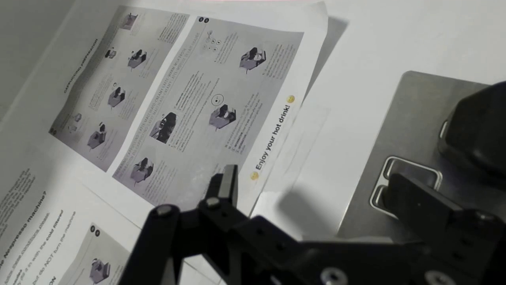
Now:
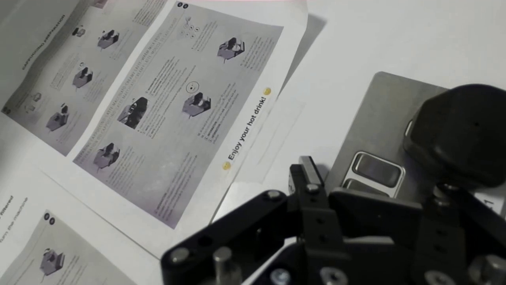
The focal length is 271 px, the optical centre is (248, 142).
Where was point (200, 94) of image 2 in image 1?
[225, 106]
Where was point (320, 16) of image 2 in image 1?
[341, 17]
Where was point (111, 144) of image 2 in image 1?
[145, 159]
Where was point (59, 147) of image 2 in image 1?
[99, 164]
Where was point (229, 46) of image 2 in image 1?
[250, 56]
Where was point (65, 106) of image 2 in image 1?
[102, 124]
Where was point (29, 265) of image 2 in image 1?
[80, 273]
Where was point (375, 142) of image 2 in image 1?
[407, 146]
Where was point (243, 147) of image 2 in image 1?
[269, 156]
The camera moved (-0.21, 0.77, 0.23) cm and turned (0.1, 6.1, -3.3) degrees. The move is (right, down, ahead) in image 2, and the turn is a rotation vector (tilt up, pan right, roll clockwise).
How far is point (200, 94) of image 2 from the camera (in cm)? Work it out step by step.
Same point in image 1: (225, 106)
Lens distortion: small
Without the rotation = (225, 106) rotated by (-0.1, -6.1, 3.3) degrees = (198, 104)
Shift in y = 104 - 94 = 10 px
Pixels from centre = 104 - 142 = -38 px
Depth = (focal length * move down - pixels from centre * move ahead) / shift = (271 * 0.77 - (-38) * 0.23) / 10 = (208.67 - (-8.74)) / 10 = 217.41 / 10 = 21.7 cm
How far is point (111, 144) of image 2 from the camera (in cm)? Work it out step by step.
Same point in image 1: (145, 159)
Lens distortion: small
Without the rotation = (145, 159) rotated by (-0.1, -6.1, 3.3) degrees = (110, 153)
Shift in y = 153 - 144 = 9 px, too small to triangulate
Estimated depth ≈ 22.6 cm
